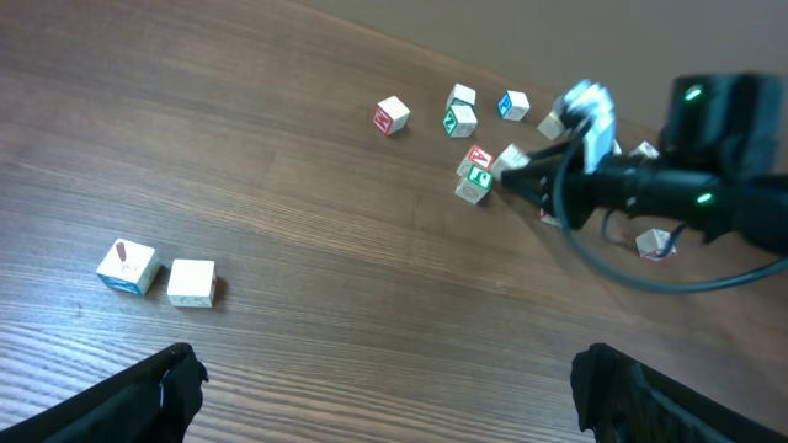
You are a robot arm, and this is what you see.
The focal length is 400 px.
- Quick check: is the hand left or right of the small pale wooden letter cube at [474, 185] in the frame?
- Left
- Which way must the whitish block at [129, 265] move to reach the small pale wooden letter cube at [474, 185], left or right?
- Right
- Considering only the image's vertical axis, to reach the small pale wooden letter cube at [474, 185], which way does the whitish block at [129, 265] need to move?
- Up
